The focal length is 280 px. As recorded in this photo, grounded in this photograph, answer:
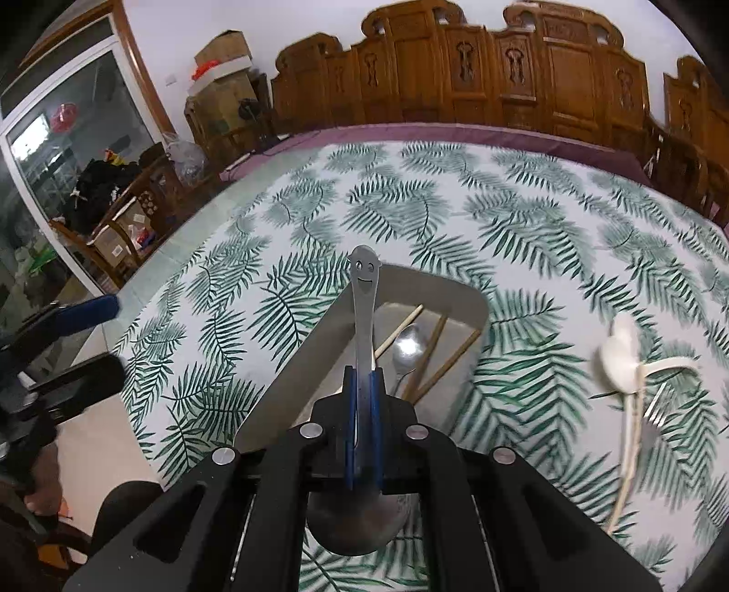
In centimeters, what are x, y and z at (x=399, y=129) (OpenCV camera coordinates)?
(16.4, -79.1, 106.2)

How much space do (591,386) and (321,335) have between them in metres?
0.24

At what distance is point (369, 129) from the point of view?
116.7cm

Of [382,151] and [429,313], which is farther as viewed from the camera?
[382,151]

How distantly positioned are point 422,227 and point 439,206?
5.9 cm

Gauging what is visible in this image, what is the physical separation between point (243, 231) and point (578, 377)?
567 mm

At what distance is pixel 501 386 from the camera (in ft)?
0.67

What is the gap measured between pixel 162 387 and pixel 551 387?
44.4cm

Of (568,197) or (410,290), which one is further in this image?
(568,197)

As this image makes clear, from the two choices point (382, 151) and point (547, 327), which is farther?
point (382, 151)

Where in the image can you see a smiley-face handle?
[363, 292]

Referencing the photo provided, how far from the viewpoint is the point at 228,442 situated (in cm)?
23.1

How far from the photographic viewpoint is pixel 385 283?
0.27 metres

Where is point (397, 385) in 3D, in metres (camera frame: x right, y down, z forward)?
(0.029, 0.065, 0.230)

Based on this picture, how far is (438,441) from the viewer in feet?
0.25

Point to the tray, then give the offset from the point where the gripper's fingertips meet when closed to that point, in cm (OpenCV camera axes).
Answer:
(460,296), offset (8.1, -4.6, 9.6)

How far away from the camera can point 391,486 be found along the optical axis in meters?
0.07

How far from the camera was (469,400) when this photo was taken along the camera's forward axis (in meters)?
0.21

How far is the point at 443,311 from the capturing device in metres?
0.26

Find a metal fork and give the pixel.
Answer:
(656,410)
